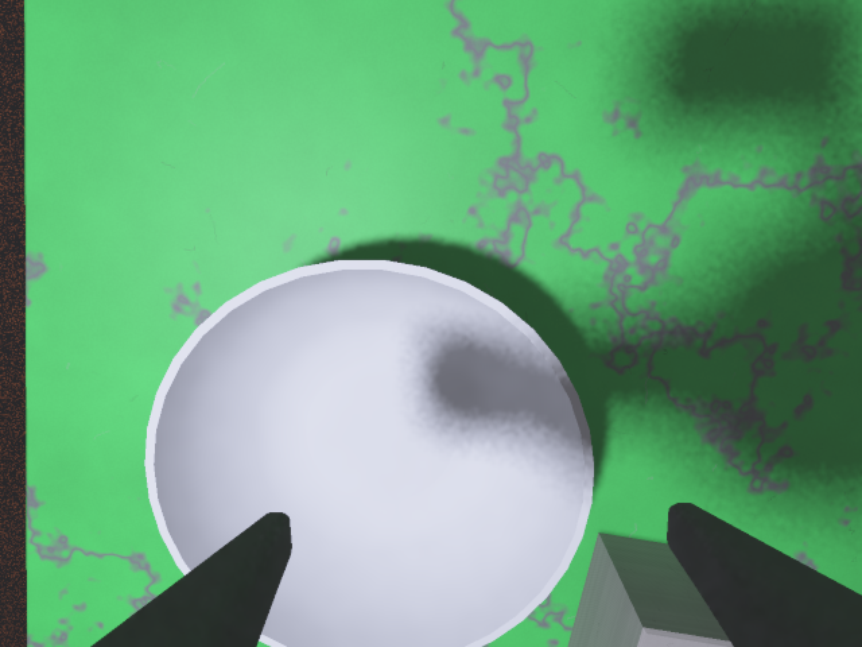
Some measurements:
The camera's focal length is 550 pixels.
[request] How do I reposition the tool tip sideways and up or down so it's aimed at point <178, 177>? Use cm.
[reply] 10.5 to the left, then 7.9 up
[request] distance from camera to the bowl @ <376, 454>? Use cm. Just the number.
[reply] 22.6
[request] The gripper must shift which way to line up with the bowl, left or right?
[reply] left
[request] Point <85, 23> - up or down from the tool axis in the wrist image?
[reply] up
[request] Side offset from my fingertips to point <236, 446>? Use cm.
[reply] 8.5 to the left
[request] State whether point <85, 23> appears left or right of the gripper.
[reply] left
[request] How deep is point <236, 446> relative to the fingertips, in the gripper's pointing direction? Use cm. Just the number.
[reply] 9.3
